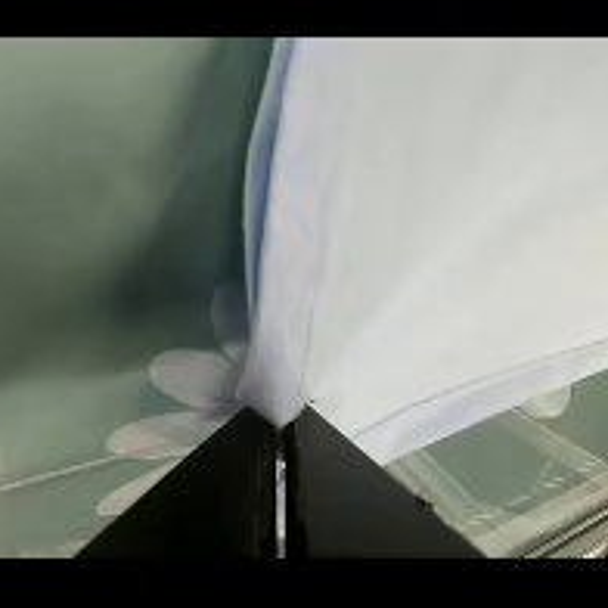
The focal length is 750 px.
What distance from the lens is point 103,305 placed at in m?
0.143

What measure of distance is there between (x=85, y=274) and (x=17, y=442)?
0.040 m

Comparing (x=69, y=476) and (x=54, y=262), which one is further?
(x=69, y=476)

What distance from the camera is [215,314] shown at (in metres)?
0.160

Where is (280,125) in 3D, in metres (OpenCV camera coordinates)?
(-0.004, -0.033, 0.139)

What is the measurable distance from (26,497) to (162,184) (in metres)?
0.076

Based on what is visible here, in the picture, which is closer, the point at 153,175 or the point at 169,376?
the point at 153,175

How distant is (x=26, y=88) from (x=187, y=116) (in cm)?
2.8

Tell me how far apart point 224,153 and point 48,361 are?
53mm

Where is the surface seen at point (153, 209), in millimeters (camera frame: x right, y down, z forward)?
(-28, -17, 137)

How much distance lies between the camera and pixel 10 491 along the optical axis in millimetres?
156

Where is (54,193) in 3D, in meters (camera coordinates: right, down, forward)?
(-0.042, -0.018, 0.124)

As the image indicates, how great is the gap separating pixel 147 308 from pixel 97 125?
4.1cm

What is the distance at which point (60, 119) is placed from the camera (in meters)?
0.118

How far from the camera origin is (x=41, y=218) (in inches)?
4.93

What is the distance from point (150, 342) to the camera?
15.4cm

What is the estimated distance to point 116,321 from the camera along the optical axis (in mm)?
147

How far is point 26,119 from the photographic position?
115 millimetres

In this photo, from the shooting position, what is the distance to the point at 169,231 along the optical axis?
14.2cm

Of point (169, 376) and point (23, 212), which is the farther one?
point (169, 376)
